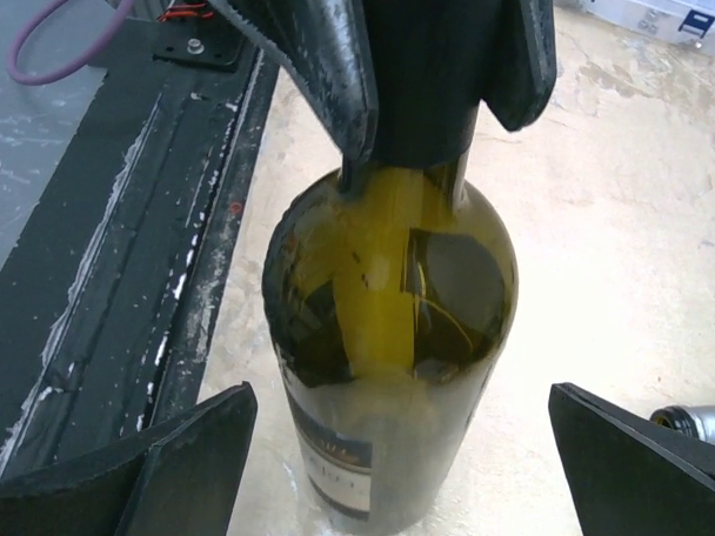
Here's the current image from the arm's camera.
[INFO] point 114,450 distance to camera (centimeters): 9.4
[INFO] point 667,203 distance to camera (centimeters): 40.7
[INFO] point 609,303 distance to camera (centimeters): 35.8
